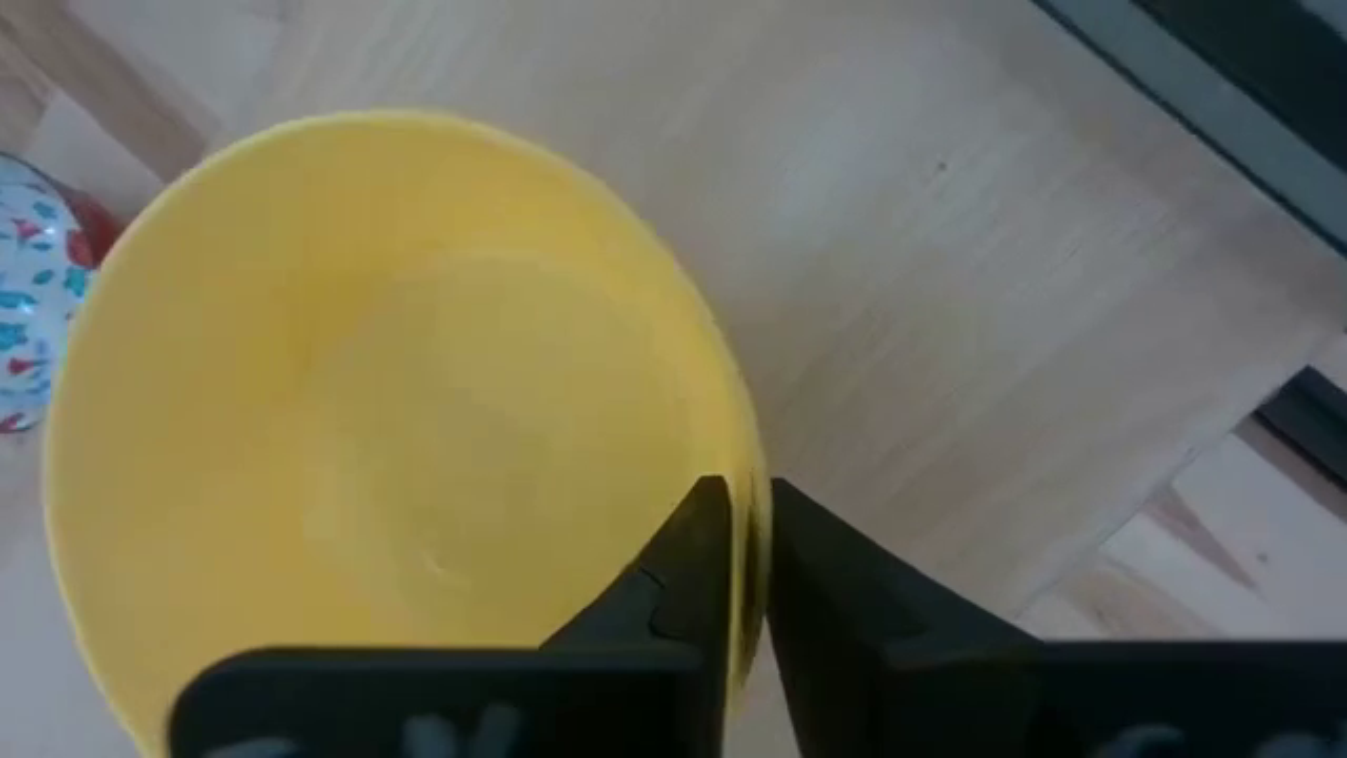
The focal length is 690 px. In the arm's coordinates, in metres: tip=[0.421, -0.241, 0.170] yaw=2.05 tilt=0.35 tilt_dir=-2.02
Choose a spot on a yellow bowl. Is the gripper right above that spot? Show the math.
Yellow bowl: pixel (400, 409)
Going straight down, the gripper lands at: (761, 460)
Offset right in the picture: about -0.076 m
Offset up in the picture: about 0.009 m
Picture right, in the arm's axes = (cos(yaw), sin(yaw)) = (cos(2.05), sin(2.05)) = (-0.461, 0.887)
Picture up, in the arm's axes = (-sin(yaw), cos(yaw)) = (-0.887, -0.461)
Move = offset right * picture right + offset up * picture up = -0.076 * (-0.461, 0.887) + 0.009 * (-0.887, -0.461) = (0.027, -0.072) m
Target = tip + move = (0.421, -0.241) + (0.027, -0.072) = (0.448, -0.313) m
Length of the move = sqrt(0.027^2 + (-0.072)^2) = 0.077 m
Lined up (within 0.02 m)? 0.077 >= 0.02, so no
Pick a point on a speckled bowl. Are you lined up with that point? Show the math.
Speckled bowl: pixel (57, 232)
Going straight down, the gripper lands at: (761, 460)
Offset right in the picture: about -0.342 m
Offset up in the picture: about 0.071 m
Picture right, in the arm's axes = (cos(yaw), sin(yaw)) = (cos(2.05), sin(2.05)) = (-0.461, 0.887)
Picture up, in the arm's axes = (-sin(yaw), cos(yaw)) = (-0.887, -0.461)
Move = offset right * picture right + offset up * picture up = -0.342 * (-0.461, 0.887) + 0.071 * (-0.887, -0.461) = (0.095, -0.336) m
Target = tip + move = (0.421, -0.241) + (0.095, -0.336) = (0.516, -0.577) m
Length of the move = sqrt(0.095^2 + (-0.336)^2) = 0.349 m
Lined up (within 0.02 m)? 0.349 >= 0.02, so no
